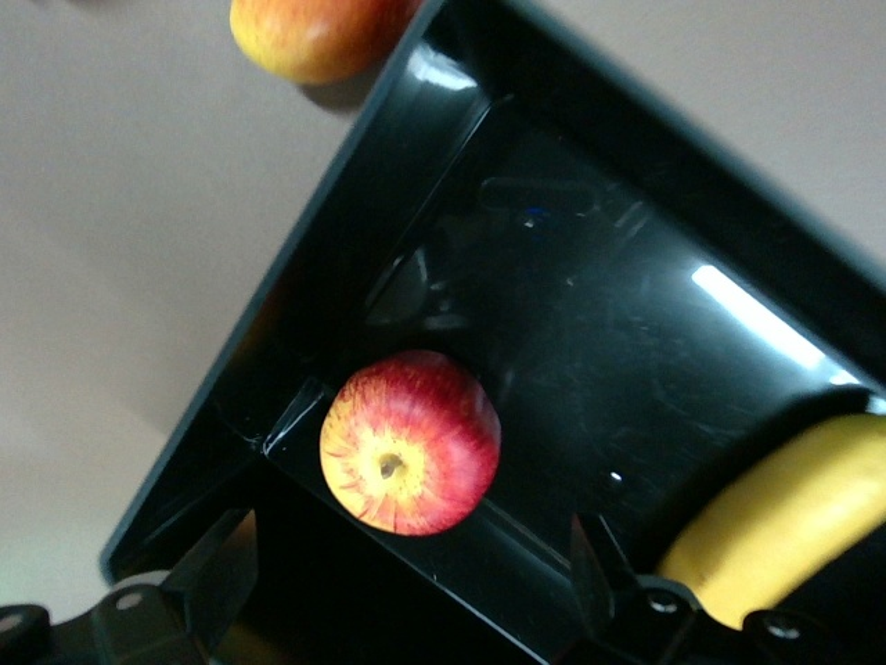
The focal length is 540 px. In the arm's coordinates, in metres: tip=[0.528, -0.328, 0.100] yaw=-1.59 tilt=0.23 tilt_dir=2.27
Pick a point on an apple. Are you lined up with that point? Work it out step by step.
Apple: at (410, 441)
Spot straight below the gripper: (436, 482)
Gap right in the image ~ -0.009 m
Gap up in the image ~ 0.016 m
Image right, in the arm's axes = (cos(yaw), sin(yaw)) = (cos(-1.59), sin(-1.59)) = (-0.019, -1.000)
Image up, in the arm's axes = (-sin(yaw), cos(yaw)) = (1.000, -0.019)
Move = gap right * image right + gap up * image up = -0.009 * (-0.019, -1.000) + 0.016 * (1.000, -0.019) = (0.016, 0.009) m
Target = tip + move = (0.528, -0.328) + (0.016, 0.009) = (0.544, -0.319) m
Length of the move = sqrt(0.016**2 + 0.009**2) = 0.018 m
Lined up (within 0.02 m)? 0.018 < 0.02, so yes
